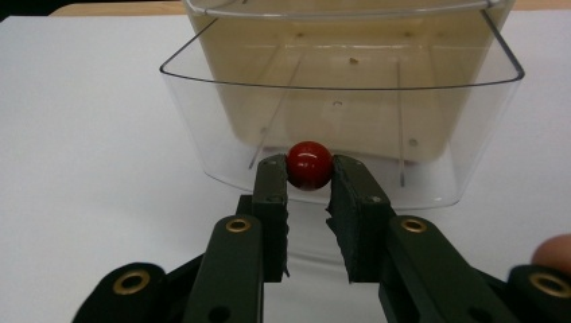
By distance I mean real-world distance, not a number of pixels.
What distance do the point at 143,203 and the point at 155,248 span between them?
0.122ft

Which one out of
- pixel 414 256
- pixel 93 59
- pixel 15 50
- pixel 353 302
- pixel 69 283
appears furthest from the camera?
pixel 15 50

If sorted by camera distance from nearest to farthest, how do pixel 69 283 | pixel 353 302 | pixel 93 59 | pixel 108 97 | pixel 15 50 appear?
pixel 353 302 → pixel 69 283 → pixel 108 97 → pixel 93 59 → pixel 15 50

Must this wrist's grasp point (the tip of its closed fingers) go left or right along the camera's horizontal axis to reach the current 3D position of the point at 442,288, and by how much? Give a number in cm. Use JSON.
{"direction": "right", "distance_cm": 1.9}

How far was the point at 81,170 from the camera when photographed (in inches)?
9.01

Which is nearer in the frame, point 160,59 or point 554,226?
point 554,226

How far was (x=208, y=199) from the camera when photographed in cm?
19.3

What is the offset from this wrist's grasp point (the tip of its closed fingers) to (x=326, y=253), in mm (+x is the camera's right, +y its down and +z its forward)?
(14, 44, 46)

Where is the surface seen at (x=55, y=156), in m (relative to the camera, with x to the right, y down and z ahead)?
(-0.192, -0.004, 0.243)

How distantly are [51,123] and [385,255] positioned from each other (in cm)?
32.2

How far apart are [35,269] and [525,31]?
411 millimetres

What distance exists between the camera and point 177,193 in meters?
0.200

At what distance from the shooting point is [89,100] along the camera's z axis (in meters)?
0.288

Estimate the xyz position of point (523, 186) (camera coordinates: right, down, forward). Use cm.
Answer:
(13.5, 1.4, 16.5)

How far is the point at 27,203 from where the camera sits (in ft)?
0.707

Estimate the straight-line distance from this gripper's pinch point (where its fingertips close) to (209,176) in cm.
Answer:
10.9

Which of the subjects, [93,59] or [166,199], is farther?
[93,59]

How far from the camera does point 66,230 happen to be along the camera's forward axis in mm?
195

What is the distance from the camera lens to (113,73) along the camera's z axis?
1.027 ft

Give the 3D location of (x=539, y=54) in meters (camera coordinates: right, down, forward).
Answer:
(0.201, -0.084, 0.230)

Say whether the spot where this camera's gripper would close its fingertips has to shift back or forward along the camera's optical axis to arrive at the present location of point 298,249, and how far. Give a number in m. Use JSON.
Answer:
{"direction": "forward", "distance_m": 0.050}

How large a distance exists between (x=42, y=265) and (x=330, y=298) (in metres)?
0.178

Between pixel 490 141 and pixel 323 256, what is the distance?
131 millimetres

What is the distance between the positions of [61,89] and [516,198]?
1.336 feet

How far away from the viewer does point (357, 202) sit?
75mm

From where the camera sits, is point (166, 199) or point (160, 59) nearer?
point (166, 199)

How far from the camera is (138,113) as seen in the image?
0.262m
